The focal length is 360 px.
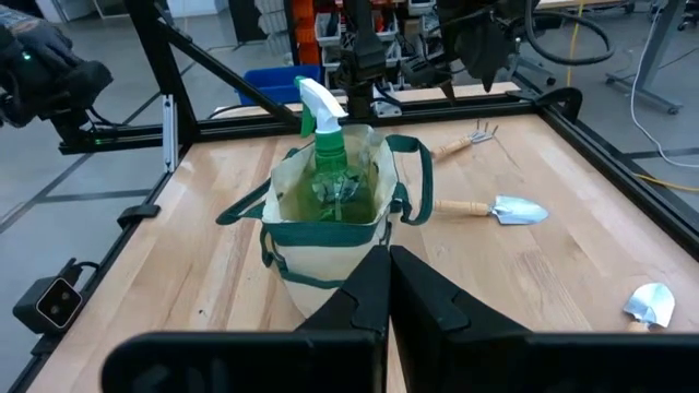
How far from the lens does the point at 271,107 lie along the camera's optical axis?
0.70m

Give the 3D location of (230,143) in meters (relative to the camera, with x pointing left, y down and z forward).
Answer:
(0.250, -0.114, 0.732)

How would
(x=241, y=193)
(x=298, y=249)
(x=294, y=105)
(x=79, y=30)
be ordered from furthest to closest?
(x=79, y=30)
(x=294, y=105)
(x=241, y=193)
(x=298, y=249)

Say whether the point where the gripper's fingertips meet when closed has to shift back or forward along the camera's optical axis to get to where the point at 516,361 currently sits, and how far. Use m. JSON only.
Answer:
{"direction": "back", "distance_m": 0.072}

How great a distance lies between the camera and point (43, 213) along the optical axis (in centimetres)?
209.7

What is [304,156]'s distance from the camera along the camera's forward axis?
384mm

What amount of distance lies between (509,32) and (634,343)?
469 mm

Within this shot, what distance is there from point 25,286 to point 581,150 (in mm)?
2233

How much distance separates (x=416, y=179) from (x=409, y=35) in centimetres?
186.6

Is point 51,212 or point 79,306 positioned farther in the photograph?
point 51,212

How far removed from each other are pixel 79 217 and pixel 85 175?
0.55 metres

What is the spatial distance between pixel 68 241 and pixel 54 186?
29.14 inches

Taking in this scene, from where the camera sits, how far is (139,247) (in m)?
0.50

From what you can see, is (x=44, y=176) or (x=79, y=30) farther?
(x=79, y=30)

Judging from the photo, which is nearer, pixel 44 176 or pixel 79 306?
pixel 79 306

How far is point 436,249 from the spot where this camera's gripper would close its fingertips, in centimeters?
35.7

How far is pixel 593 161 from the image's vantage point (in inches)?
22.09

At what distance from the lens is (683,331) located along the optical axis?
33.5 centimetres

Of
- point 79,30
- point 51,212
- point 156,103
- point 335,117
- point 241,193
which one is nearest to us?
point 335,117

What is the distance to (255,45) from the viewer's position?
4448 millimetres

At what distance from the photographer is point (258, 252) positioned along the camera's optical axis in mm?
471

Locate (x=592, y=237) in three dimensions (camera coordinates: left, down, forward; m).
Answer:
(-0.303, 0.049, 0.440)

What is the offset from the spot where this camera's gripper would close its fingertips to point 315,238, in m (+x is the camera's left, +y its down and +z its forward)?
(0.039, 0.013, 0.169)

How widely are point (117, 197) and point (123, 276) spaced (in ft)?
6.84

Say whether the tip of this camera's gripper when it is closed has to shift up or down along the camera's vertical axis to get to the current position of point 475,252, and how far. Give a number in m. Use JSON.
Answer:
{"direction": "down", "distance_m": 0.049}

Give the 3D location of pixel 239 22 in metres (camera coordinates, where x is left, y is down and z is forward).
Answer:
(1.422, -2.243, 4.459)

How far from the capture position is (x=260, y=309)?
0.40 m
